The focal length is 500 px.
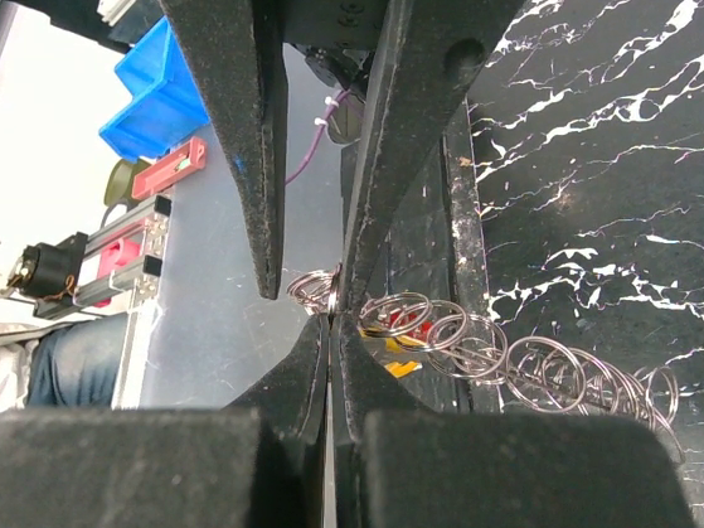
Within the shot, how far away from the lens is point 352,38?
0.143 metres

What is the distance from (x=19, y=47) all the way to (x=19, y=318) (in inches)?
66.47

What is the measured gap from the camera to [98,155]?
234.5 centimetres

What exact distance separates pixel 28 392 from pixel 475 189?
894 millimetres

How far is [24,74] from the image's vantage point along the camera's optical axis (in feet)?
6.888

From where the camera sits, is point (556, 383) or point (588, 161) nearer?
point (556, 383)

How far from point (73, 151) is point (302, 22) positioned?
98.74 inches

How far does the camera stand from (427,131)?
107mm

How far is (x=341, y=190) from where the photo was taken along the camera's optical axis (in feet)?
1.810

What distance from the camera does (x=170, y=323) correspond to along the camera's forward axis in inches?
27.99

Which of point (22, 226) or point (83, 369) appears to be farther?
point (22, 226)

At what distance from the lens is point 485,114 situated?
0.456 metres

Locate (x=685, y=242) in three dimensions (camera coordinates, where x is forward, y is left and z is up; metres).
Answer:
(0.323, -0.216, 0.014)

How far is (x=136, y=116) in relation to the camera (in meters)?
0.790

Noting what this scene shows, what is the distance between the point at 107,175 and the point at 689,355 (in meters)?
2.548

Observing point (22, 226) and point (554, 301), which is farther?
point (22, 226)

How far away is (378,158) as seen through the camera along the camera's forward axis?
112 mm

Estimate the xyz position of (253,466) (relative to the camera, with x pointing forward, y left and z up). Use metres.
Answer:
(0.034, 0.007, -0.014)

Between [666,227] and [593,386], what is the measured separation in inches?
4.59

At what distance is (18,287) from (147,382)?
41.2 centimetres

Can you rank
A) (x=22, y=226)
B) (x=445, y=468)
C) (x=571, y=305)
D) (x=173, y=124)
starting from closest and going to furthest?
1. (x=445, y=468)
2. (x=571, y=305)
3. (x=173, y=124)
4. (x=22, y=226)

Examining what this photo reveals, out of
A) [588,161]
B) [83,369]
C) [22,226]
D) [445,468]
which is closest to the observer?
[445,468]

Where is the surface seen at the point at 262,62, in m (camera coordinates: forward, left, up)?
(0.098, 0.018, 0.040)
